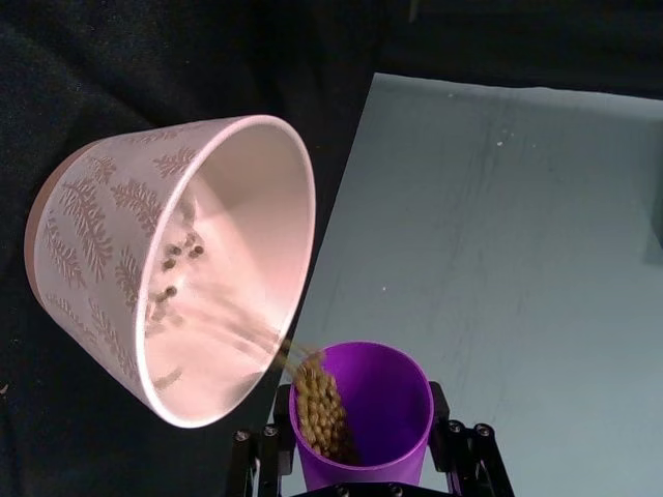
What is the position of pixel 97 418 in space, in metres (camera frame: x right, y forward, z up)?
(-0.131, 0.228, -0.096)

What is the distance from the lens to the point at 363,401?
16.8 centimetres

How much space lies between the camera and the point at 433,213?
0.76 metres

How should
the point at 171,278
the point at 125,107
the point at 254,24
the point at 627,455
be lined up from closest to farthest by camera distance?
the point at 125,107
the point at 171,278
the point at 254,24
the point at 627,455

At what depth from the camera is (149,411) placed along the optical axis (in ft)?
0.88

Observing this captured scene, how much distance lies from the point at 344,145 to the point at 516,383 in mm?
490

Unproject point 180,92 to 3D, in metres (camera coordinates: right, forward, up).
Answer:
(-0.083, 0.226, 0.087)

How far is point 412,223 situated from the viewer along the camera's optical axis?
0.77 metres

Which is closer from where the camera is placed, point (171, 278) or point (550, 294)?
point (171, 278)

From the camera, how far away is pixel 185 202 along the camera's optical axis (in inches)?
8.67

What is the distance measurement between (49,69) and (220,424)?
303 mm

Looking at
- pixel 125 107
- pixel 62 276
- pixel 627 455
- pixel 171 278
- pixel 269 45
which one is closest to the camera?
pixel 62 276

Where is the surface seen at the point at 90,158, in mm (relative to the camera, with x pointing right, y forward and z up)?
(-96, 162, 36)

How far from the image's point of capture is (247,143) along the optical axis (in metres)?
0.19

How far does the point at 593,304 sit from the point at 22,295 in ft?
2.48

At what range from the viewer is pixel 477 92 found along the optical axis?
790 millimetres

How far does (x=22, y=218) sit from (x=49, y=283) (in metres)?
0.03

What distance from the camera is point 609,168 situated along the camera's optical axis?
706mm

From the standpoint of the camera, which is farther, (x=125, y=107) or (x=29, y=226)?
(x=125, y=107)

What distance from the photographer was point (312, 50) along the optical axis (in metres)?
0.35

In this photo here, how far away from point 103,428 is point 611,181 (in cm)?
80.6

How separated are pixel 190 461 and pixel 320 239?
0.841 ft

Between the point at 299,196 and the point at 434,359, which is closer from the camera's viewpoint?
the point at 299,196
